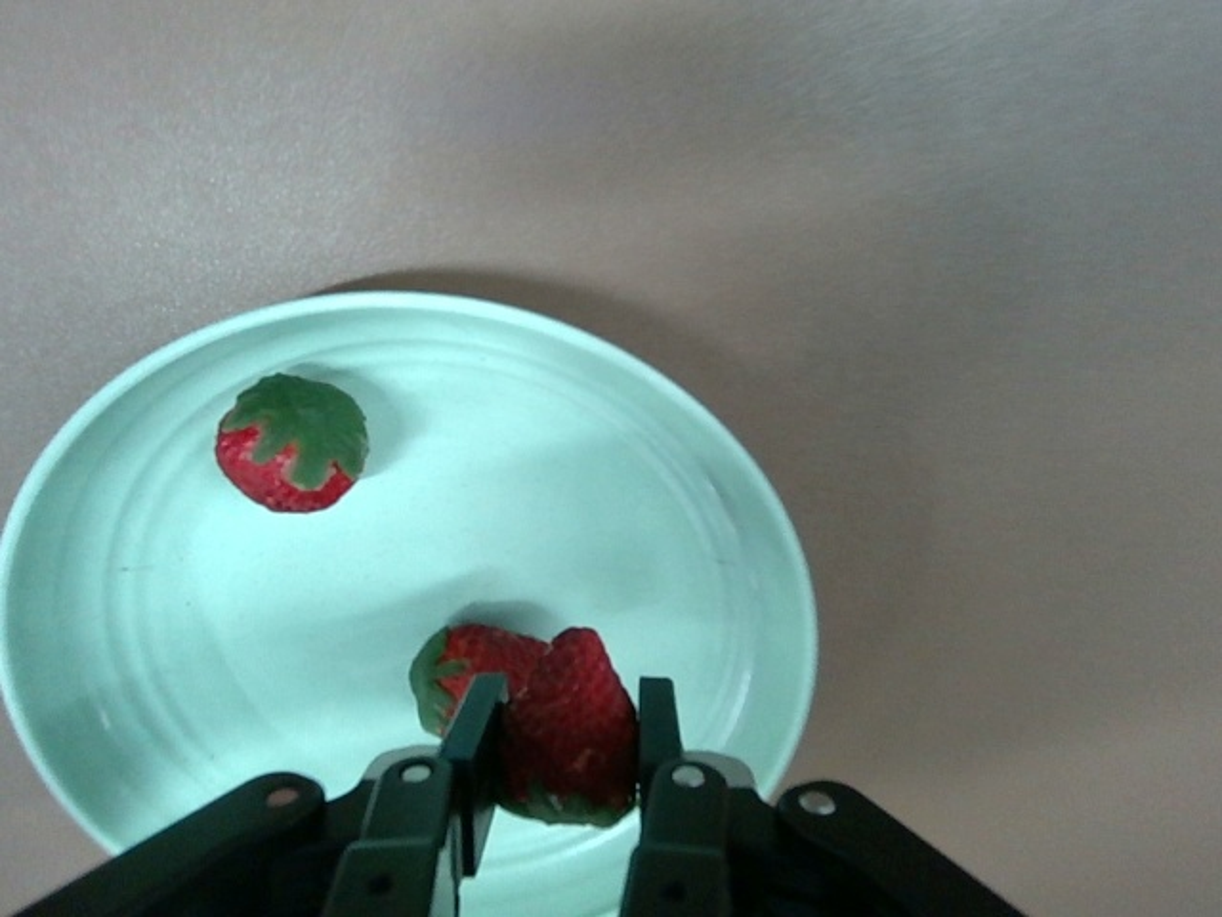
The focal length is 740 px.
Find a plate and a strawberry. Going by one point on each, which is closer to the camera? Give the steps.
Plate: at (201, 640), depth ≈ 19.9 cm
Strawberry: at (291, 440), depth ≈ 15.4 cm
Compare the depths: 15.4 < 19.9
Closer: strawberry
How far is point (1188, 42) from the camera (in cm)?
16.9
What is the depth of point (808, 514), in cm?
20.7
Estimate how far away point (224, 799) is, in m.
0.11
